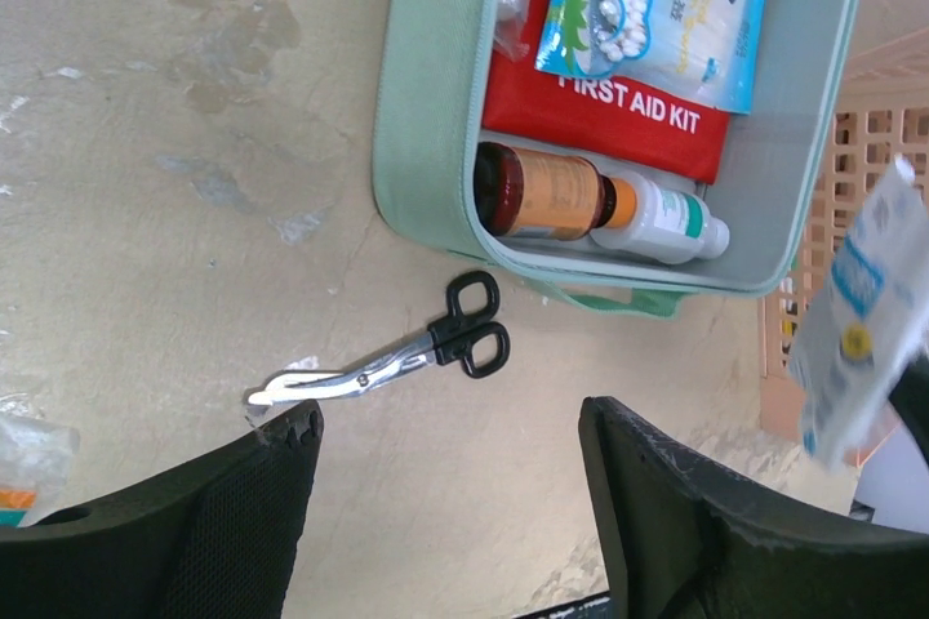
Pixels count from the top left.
What is the current distance between the fingertips and the red pouch at column 619, row 116? Roughly is fine.
23cm.
How big is the gap between the gripper tips and the brown bottle at column 542, row 192? Roughly is fine.
14cm.
What's the spacing between the jaw tips and the white bottle at column 658, row 219? Roughly is fine.
21cm.
